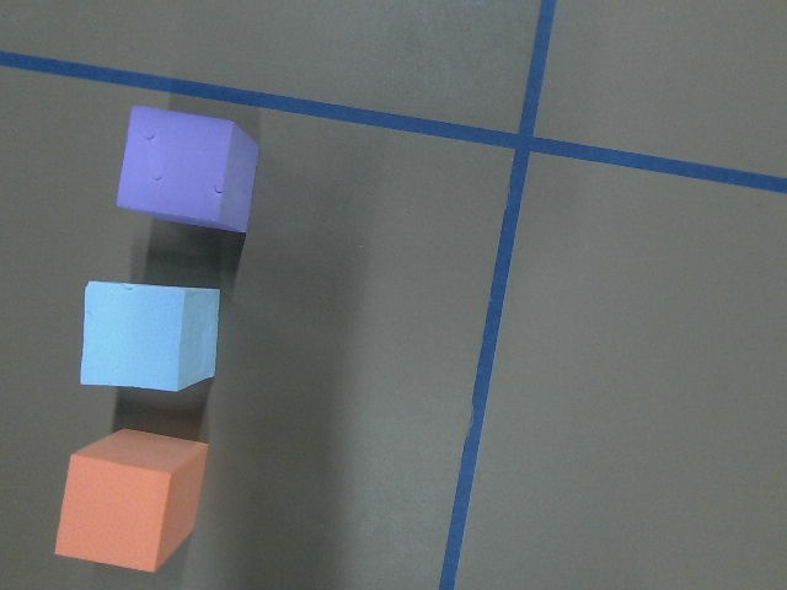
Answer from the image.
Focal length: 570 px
Grasp planning: width of the blue block in centimeters? Leave out the unit. 5.7
For this image, determine the depth of the blue block. Use centimeters. Leave out the unit. 31.1
